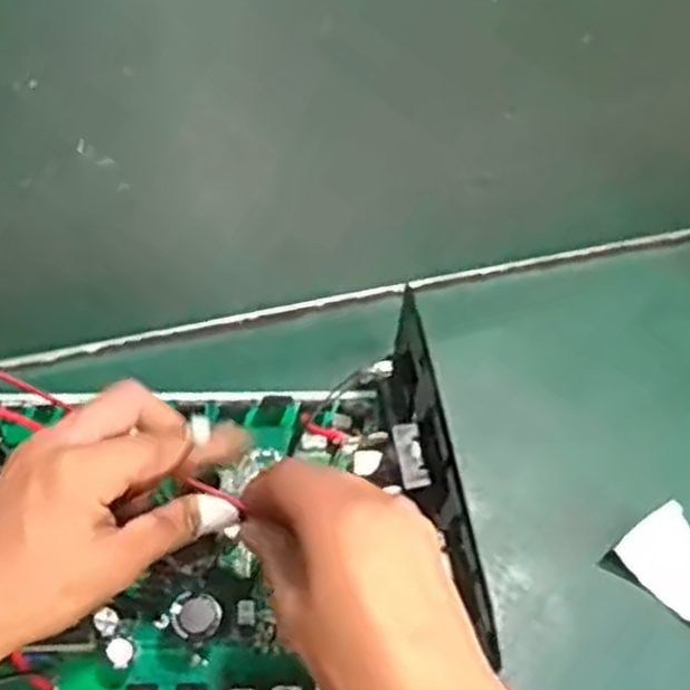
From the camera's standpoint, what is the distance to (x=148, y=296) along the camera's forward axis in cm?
80.5

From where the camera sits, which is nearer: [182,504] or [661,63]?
[182,504]

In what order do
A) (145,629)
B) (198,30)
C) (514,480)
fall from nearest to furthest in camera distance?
(145,629) < (514,480) < (198,30)

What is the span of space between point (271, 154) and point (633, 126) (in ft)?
1.041

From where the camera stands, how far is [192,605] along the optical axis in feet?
1.281

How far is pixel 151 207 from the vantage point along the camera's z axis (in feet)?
2.554

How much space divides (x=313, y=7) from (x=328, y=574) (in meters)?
0.594

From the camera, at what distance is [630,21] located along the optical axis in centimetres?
80.8

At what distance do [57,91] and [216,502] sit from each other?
450mm

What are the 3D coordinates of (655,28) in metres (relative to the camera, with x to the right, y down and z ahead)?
(0.257, -0.258, 0.805)

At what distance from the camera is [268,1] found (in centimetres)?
76.2

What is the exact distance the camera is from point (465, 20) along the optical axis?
0.811 m

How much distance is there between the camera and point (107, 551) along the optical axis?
344 millimetres

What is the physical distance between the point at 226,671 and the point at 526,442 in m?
0.209

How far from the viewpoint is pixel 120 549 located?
0.348m

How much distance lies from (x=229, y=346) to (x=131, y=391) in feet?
0.438

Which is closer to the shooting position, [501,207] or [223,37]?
[223,37]

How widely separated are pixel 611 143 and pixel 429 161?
0.157 meters

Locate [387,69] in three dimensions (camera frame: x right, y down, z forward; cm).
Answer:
(3.4, -23.6, 81.8)

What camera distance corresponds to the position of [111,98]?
28.55 inches

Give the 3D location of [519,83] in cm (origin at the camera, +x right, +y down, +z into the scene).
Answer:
(15.0, -22.4, 82.9)

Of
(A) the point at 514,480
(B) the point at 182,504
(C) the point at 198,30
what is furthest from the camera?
(C) the point at 198,30

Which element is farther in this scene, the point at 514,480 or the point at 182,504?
the point at 514,480
